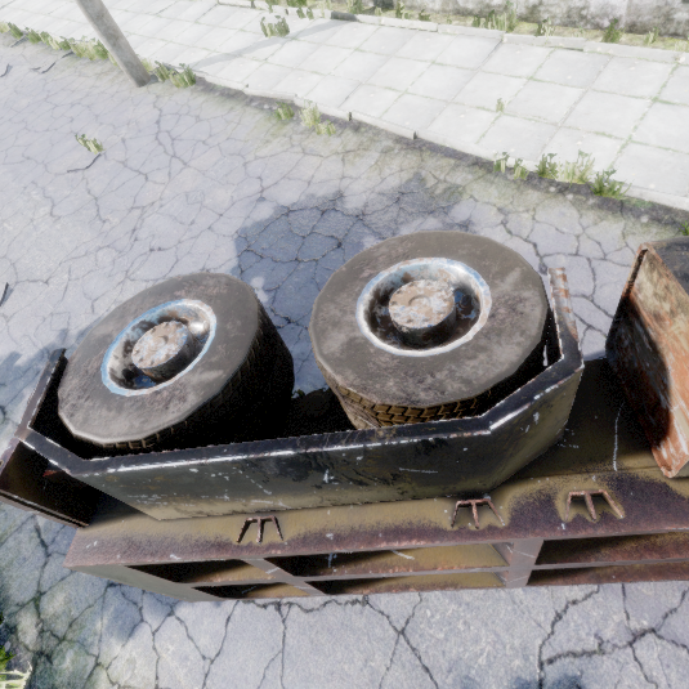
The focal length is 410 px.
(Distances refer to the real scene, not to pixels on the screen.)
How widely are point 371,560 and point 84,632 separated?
377 centimetres

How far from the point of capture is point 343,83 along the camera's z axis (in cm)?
817

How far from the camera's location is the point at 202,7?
11923 millimetres

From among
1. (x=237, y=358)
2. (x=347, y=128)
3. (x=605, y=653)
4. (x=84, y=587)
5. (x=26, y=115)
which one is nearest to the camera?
(x=237, y=358)

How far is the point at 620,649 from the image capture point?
3366 mm

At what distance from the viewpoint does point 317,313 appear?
7.69 feet

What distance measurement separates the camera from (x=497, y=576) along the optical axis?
299 centimetres

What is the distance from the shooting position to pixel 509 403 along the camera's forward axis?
167 centimetres

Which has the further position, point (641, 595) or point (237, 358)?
point (641, 595)

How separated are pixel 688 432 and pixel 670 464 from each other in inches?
11.3

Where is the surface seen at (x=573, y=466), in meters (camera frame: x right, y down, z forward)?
(1.19, 0.63, 2.11)

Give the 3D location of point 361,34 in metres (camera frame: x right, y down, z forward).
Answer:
(0.40, -7.10, 9.04)

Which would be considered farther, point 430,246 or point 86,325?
point 86,325

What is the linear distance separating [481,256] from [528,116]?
5727 millimetres

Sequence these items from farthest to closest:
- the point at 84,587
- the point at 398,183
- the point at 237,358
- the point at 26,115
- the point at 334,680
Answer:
the point at 26,115
the point at 398,183
the point at 84,587
the point at 334,680
the point at 237,358

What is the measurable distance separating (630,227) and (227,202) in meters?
6.28

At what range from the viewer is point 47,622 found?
186 inches

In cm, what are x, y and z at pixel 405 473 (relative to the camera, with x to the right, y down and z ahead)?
(29, 60, 196)

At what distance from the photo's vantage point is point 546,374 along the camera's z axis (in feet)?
5.60

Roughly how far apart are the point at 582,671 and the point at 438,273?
348 centimetres

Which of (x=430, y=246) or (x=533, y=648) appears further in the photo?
(x=533, y=648)

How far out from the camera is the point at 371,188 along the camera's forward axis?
659cm

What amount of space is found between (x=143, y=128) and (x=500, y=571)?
10.8 m
